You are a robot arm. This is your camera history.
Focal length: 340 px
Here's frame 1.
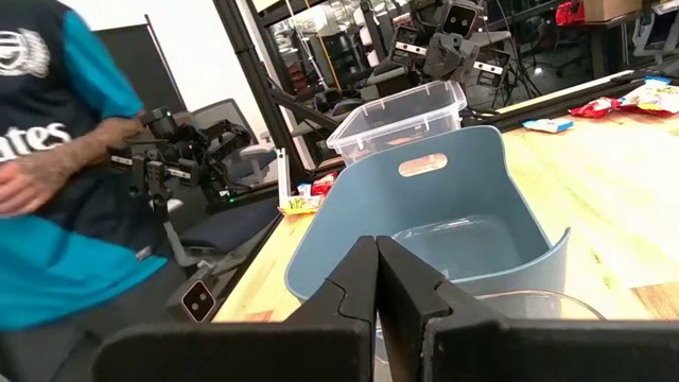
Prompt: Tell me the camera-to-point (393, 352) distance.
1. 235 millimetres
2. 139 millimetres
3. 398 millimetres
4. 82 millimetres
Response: 4. 82 millimetres

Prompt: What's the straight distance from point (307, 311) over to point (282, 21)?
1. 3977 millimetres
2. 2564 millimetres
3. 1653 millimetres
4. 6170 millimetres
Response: 1. 3977 millimetres

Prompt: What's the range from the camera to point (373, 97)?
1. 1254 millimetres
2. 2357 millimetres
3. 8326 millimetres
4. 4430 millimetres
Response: 1. 1254 millimetres

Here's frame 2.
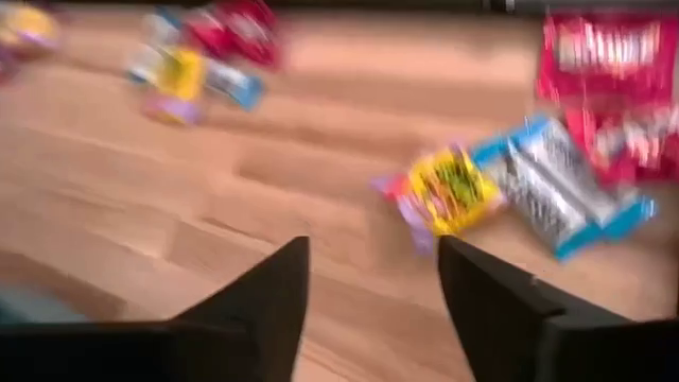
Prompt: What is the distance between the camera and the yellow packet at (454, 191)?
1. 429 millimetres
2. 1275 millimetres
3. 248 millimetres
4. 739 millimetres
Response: 3. 248 millimetres

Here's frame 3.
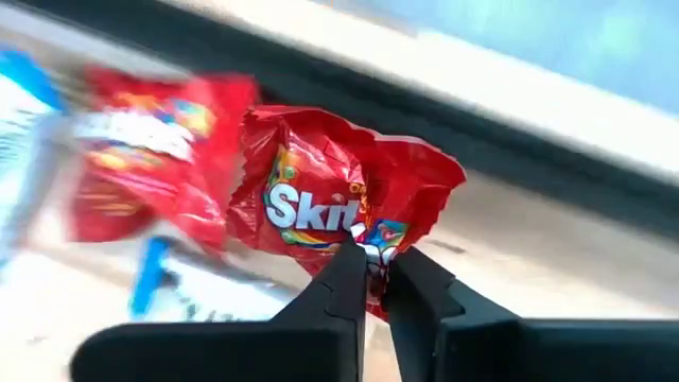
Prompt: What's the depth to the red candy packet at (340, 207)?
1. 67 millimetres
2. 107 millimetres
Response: 2. 107 millimetres

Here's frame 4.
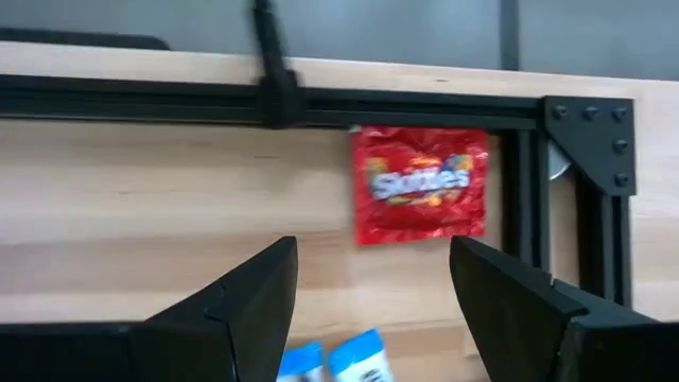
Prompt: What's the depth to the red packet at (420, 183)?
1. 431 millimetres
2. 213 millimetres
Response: 2. 213 millimetres

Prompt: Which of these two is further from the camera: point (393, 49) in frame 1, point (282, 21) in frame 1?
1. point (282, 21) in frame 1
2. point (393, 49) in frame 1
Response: 1. point (282, 21) in frame 1

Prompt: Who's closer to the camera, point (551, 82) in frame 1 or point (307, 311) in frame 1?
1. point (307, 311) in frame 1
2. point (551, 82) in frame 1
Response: 1. point (307, 311) in frame 1

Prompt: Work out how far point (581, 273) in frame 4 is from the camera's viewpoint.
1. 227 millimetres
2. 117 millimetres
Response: 1. 227 millimetres

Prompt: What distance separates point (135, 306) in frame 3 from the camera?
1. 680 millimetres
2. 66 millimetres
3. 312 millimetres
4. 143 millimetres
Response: 4. 143 millimetres

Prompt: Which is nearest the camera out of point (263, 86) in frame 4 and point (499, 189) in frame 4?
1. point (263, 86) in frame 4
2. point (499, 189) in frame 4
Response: 1. point (263, 86) in frame 4

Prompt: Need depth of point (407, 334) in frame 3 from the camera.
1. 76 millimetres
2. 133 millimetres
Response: 1. 76 millimetres

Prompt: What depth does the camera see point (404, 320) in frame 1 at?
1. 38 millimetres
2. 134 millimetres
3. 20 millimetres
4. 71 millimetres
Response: 4. 71 millimetres

